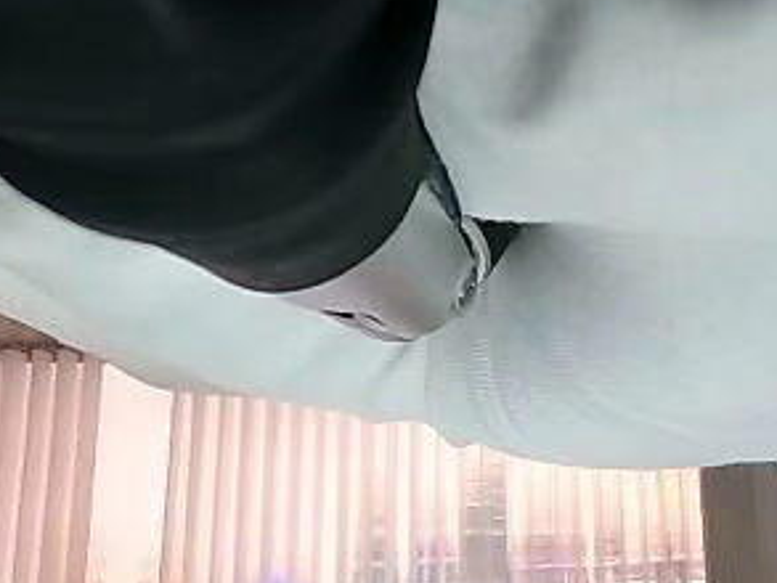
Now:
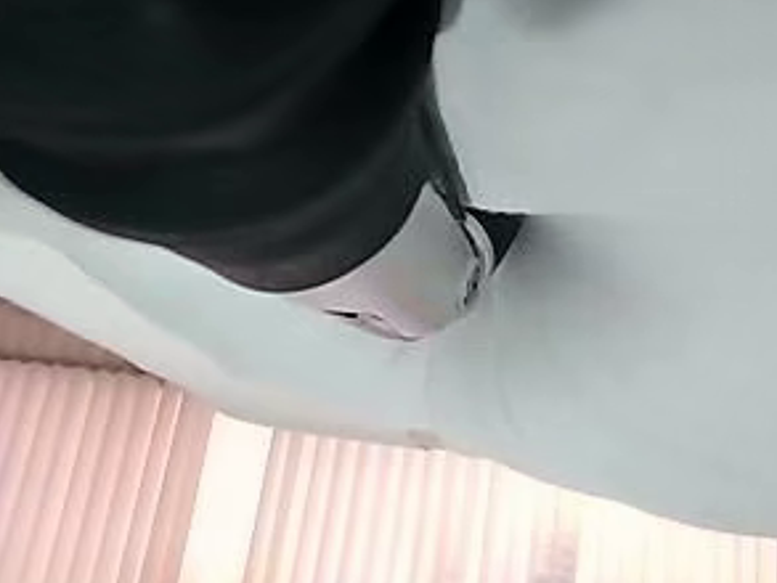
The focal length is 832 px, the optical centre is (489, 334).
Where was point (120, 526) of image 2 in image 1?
[10, 514]
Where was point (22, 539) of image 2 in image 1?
out of view
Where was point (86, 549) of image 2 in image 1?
out of view
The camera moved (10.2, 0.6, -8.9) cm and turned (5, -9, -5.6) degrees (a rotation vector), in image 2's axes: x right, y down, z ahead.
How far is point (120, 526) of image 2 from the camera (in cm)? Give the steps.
In image 1: (10, 514)
Lens distortion: small
With the camera's turn undone = (10, 514) rotated by (-5, 9, 5.6) degrees = (146, 536)
Disparity in x = 146 − 120 = 26 px
Pixels from centre = 146 − 489 = -343 px
Depth = (focal length × move right − pixels from centre × move ahead) / disparity = (832 × 10.2 − (-343) × (-8.9)) / 26 = (8486.4 − 3052.7) / 26 = 5433.7 / 26 = 209.0 cm
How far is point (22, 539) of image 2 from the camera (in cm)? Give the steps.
In image 1: out of view, so can't triangulate
Estimated depth ≈ 207.1 cm
